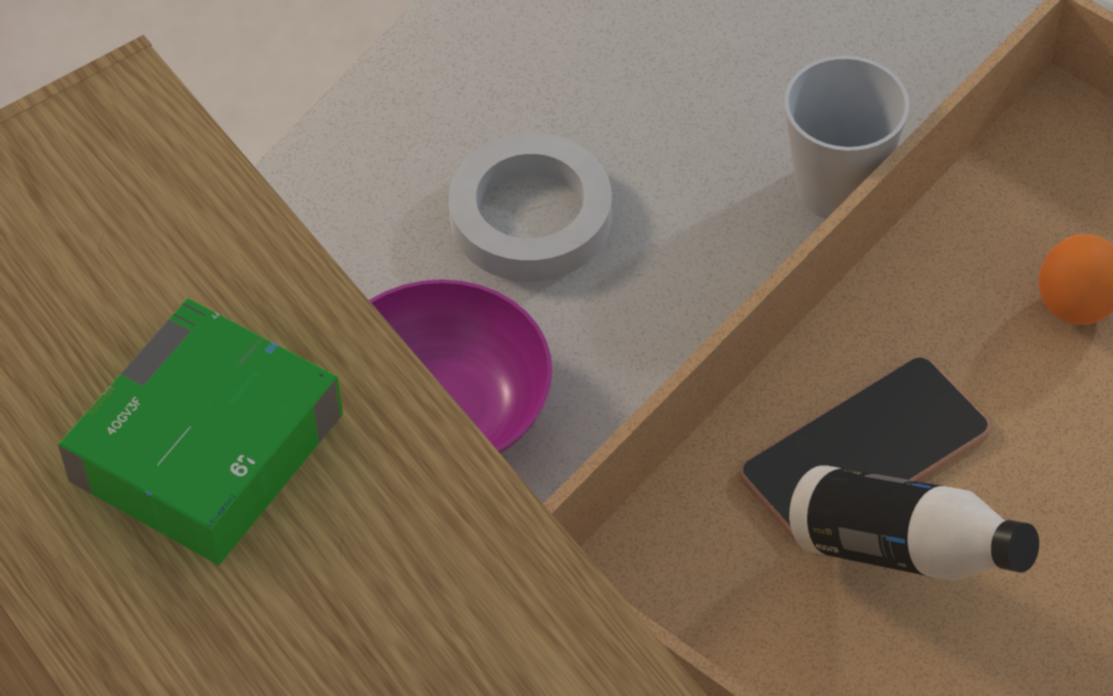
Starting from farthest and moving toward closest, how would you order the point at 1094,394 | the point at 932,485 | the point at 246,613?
the point at 1094,394 > the point at 932,485 > the point at 246,613

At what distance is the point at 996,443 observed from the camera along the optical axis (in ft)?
6.05

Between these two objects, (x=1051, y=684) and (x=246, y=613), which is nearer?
(x=246, y=613)

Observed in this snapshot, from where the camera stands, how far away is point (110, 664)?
1025 millimetres

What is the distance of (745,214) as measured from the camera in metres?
1.97

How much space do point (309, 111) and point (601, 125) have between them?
213 millimetres

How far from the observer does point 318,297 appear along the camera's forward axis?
1.12 meters

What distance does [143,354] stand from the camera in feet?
3.52

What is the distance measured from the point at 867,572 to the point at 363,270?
16.48 inches

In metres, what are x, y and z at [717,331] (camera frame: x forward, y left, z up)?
(1.813, -0.105, 0.010)

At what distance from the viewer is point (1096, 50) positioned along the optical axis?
199.6cm

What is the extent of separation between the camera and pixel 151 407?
105.9 cm

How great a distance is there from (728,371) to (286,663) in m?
0.86

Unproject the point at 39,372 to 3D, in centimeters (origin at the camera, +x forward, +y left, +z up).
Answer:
(110.3, 20.5, -1.0)

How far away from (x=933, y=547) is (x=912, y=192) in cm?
35.3

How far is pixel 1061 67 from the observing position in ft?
6.67

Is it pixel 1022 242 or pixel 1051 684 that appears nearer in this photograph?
pixel 1051 684
